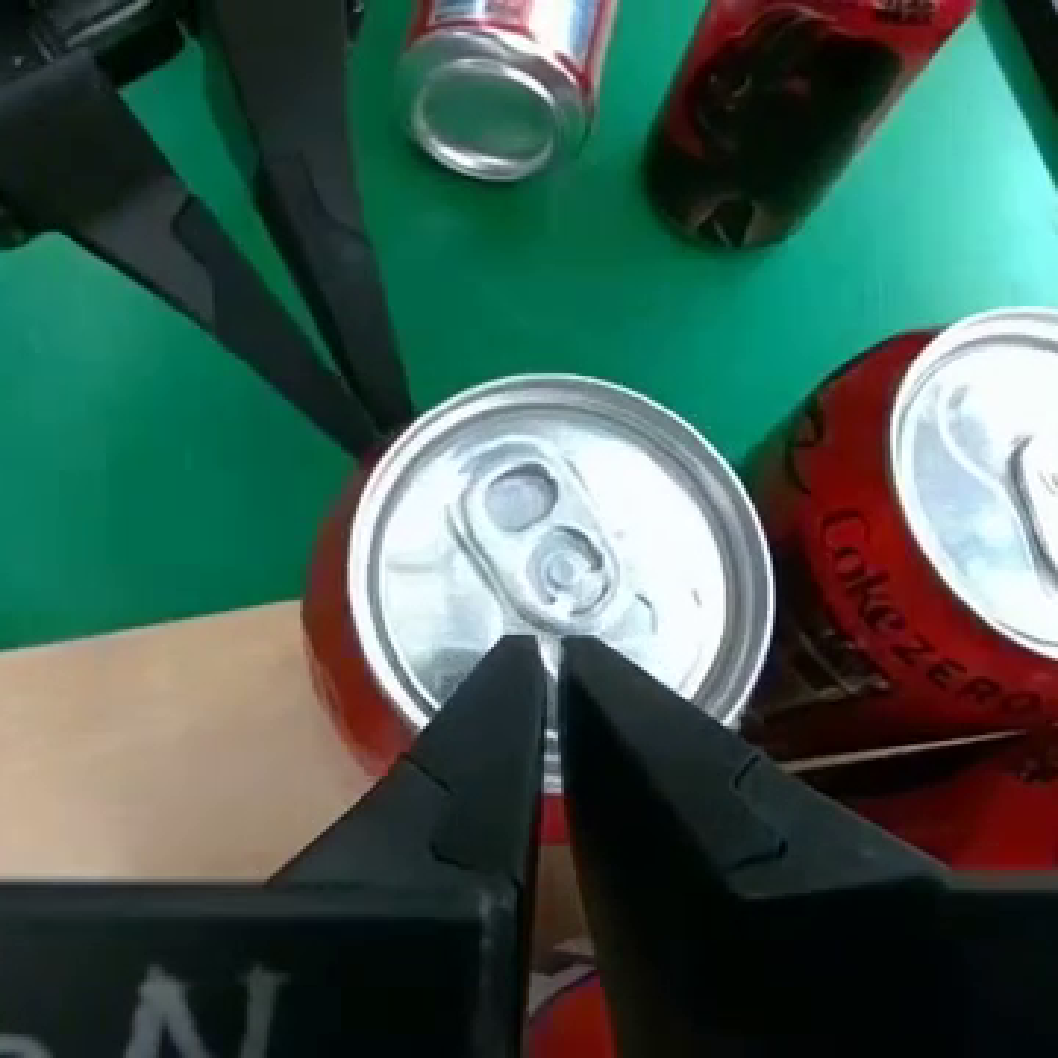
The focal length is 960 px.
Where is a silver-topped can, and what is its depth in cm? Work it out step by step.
Position in the image: (504, 57)
Endpoints: (398, 91), (595, 91)
Span in the image = 595 - 398 = 197 px
Physical span ≈ 6.2 cm
Distance from the camera = focal length * physical span / span in the image = 960 * 6.2 / 197 = 30.2 cm
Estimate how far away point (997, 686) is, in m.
0.13
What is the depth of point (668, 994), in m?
0.07
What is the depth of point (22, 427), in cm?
28.7
